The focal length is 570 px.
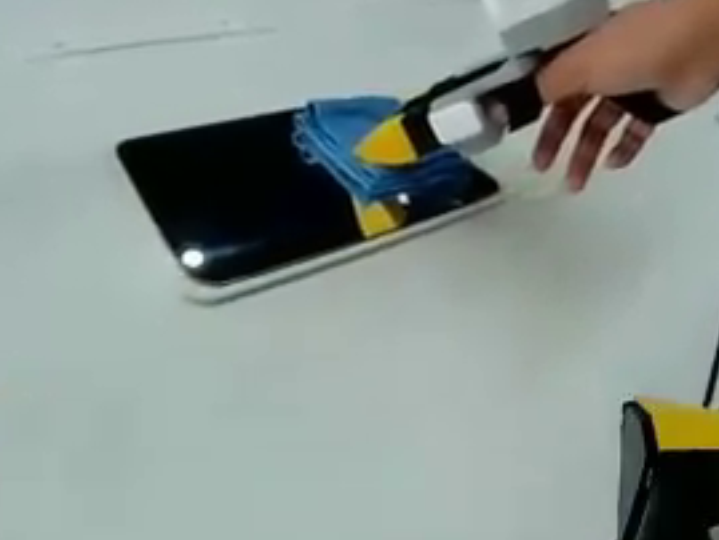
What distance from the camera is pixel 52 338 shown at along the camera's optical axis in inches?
9.40

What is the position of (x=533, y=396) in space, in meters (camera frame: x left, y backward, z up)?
(-0.085, -0.265, -0.064)

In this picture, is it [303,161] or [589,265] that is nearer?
[589,265]

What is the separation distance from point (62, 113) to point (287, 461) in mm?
336

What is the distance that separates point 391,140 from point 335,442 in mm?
196

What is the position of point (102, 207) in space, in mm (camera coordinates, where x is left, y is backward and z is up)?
(155, -317, 34)

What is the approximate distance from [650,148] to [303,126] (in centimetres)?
35.9

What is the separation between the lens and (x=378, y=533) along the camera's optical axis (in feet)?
0.66

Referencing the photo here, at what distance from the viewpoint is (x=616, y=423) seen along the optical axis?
0.26 metres

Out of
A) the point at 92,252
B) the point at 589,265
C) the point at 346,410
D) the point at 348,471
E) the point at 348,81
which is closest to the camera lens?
the point at 348,471

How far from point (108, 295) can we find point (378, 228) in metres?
0.16

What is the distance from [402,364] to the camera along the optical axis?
10.60 inches

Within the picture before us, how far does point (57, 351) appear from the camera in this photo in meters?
0.23

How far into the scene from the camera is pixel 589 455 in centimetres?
24.1

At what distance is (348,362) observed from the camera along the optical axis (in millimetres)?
265

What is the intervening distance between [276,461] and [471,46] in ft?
1.98

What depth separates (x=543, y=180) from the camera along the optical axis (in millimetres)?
427

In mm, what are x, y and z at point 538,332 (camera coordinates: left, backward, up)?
(-98, -299, -37)

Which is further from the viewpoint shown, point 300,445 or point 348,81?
point 348,81

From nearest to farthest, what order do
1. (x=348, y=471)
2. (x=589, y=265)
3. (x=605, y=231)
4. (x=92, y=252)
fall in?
(x=348, y=471), (x=92, y=252), (x=589, y=265), (x=605, y=231)

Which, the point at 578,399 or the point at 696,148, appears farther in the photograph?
the point at 696,148

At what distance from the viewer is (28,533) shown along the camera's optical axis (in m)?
0.17

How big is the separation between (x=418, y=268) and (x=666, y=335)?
0.529 feet
